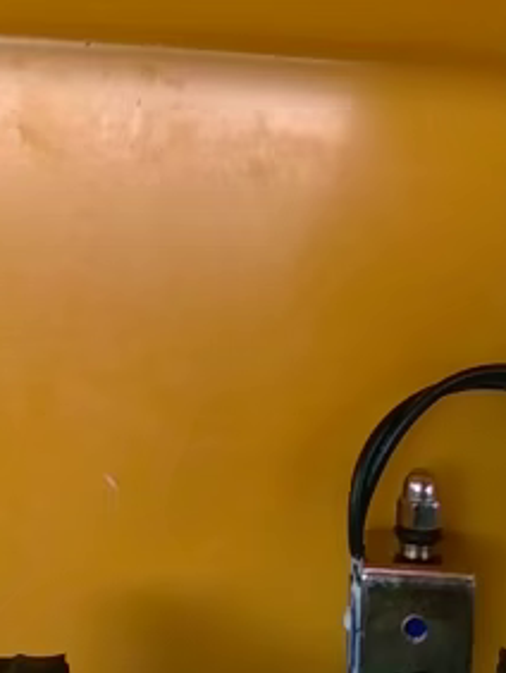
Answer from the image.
Depth to the point at (239, 480), please. Answer in a sentence.

The range from the camera to the point at (239, 480) is 5.0 in.

What's the depth of the point at (218, 657) in this frame? Answer in a sentence.

As far as I can tell, the point at (218, 657) is 5.2 in from the camera.

How far is the point at (46, 244) from the point at (13, 531)? Answer in a sentence.

The straight-line distance between the point at (46, 244) and the point at (13, 531) is 1.6 in.

